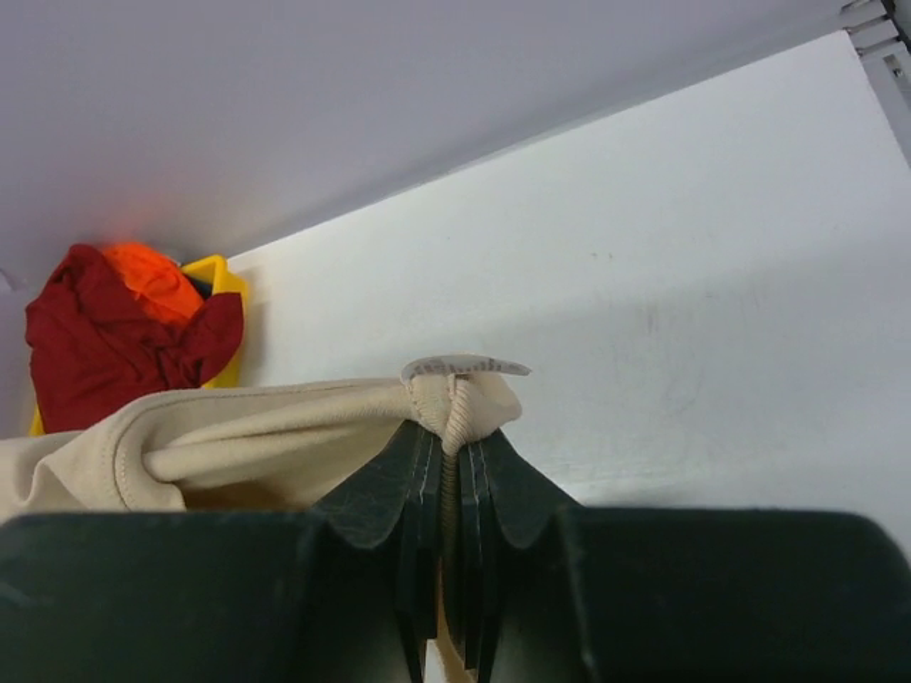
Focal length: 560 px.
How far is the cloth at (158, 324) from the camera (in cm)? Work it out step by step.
Actual span ≈ 29.1 cm
Edges: (29, 344), (242, 312)
Span in pixels = sqrt((242 - 29)^2 + (344 - 312)^2) = 215 px
Distance from the camera = focal length * actual span / span in pixels = 560 * 29.1 / 215 = 75.8 cm
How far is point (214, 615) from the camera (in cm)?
2.9
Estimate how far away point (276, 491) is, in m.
0.17
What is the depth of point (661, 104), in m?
0.59
